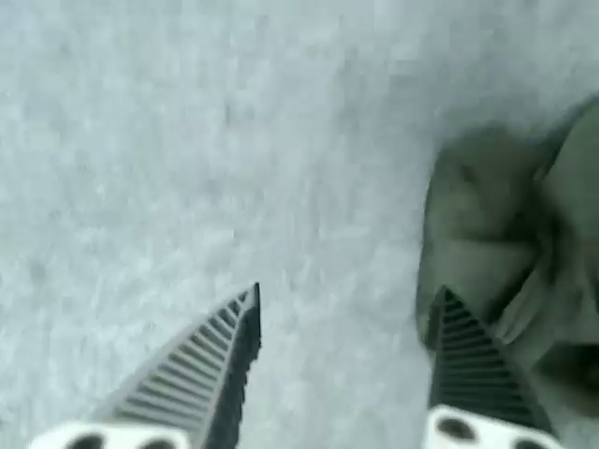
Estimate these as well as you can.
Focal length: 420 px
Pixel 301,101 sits 0.22 metres from the camera.
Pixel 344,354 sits 0.26 metres from the camera.
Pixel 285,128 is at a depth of 0.22 metres.
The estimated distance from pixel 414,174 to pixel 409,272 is 0.06 metres.
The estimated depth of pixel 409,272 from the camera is 0.24 metres.
